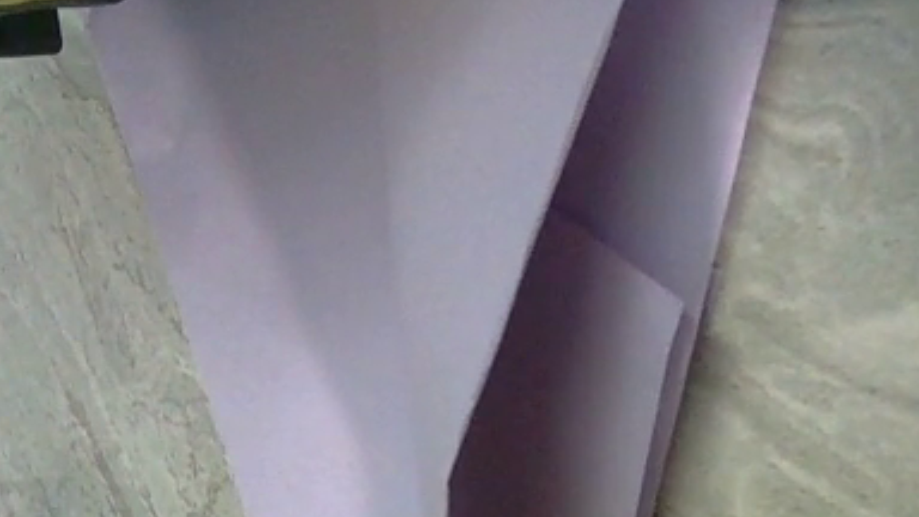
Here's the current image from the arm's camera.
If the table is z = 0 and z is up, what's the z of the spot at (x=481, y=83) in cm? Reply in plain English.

Relative to the table, the height of the spot at (x=481, y=83) is 0.0 cm.

